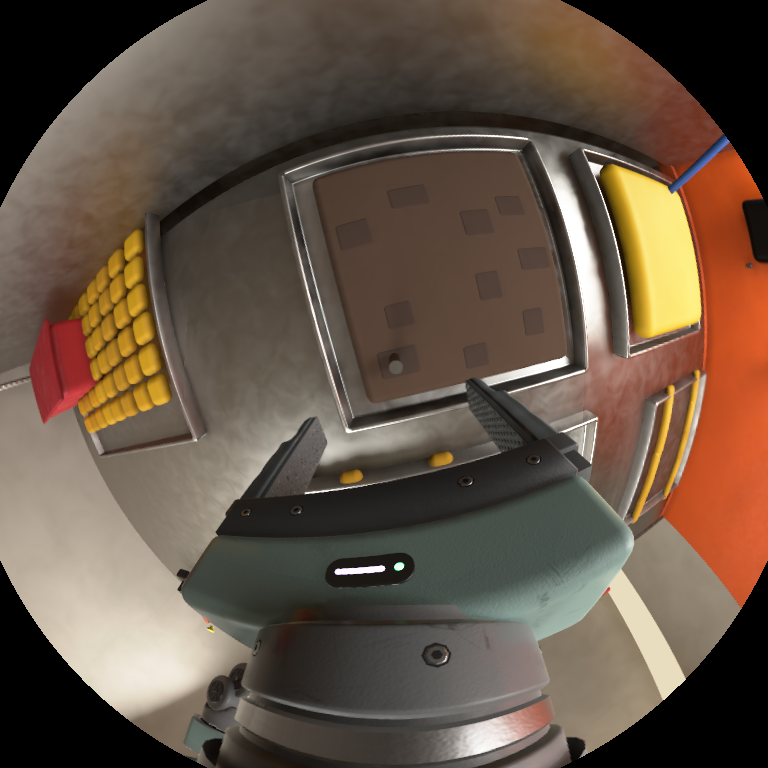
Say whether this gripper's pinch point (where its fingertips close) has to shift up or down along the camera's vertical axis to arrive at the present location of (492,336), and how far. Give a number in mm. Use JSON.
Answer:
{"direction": "up", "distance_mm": 107}

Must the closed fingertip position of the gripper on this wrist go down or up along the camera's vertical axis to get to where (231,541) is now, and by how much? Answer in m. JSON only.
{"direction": "down", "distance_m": 0.024}

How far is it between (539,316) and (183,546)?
1576mm

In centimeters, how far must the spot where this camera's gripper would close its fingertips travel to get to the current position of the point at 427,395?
33.4

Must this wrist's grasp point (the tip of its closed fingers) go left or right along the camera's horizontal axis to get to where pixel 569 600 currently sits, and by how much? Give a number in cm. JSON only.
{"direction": "right", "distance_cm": 3.0}

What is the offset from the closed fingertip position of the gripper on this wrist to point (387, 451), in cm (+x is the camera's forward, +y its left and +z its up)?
(37.6, -0.1, -13.1)

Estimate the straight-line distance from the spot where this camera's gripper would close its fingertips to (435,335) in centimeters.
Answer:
27.9

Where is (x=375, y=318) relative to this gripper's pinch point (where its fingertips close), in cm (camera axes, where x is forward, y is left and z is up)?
(24.0, 2.1, 13.3)

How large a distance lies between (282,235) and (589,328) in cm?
73.0

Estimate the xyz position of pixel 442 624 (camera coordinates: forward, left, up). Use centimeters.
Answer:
(2.5, -0.8, -3.5)

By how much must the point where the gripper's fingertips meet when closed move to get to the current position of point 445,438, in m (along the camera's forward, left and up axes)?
(0.364, -0.130, -0.100)

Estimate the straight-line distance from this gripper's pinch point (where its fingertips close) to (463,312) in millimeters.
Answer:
304

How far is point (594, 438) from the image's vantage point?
0.487 metres

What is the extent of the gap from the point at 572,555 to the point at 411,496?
4.3 cm

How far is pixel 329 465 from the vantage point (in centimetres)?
57.6

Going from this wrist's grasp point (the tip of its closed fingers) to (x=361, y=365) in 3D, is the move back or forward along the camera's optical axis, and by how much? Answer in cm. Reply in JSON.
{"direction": "forward", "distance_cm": 26.6}

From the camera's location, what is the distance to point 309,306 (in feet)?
1.381

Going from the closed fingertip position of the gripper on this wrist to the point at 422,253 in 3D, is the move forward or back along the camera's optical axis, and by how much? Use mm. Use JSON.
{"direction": "forward", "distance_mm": 207}

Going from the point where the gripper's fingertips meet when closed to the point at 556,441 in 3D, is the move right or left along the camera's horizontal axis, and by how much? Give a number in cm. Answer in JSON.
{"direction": "right", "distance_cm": 5.6}

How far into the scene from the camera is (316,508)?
0.067 meters
